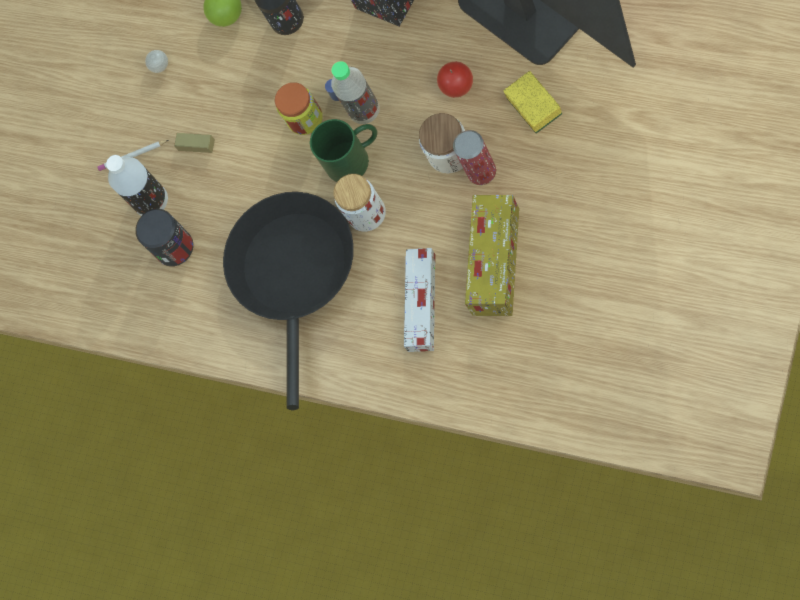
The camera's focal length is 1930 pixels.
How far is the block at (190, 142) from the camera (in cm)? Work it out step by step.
Physical size ≈ 7.3 cm
Edge pixels: (175, 141), (213, 144)
Apparent size = √((213 − 175)² + (144 − 141)²) = 38 px
Depth = focal length × physical size ÷ apparent size = 1930 × 7.3 ÷ 38 = 370.8 cm
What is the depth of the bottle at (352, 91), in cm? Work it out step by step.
Physical size ≈ 5.8 cm
Edge pixels: (339, 100), (367, 83)
Apparent size = √((367 − 339)² + (100 − 83)²) = 33 px
Depth = focal length × physical size ÷ apparent size = 1930 × 5.8 ÷ 33 = 339.2 cm
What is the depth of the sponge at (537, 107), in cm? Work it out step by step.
Physical size ≈ 9.8 cm
Edge pixels: (515, 81), (550, 122)
Apparent size = √((550 − 515)² + (122 − 81)²) = 54 px
Depth = focal length × physical size ÷ apparent size = 1930 × 9.8 ÷ 54 = 350.3 cm
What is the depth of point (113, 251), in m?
3.54
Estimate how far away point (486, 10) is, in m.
3.51
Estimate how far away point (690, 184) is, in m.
3.33
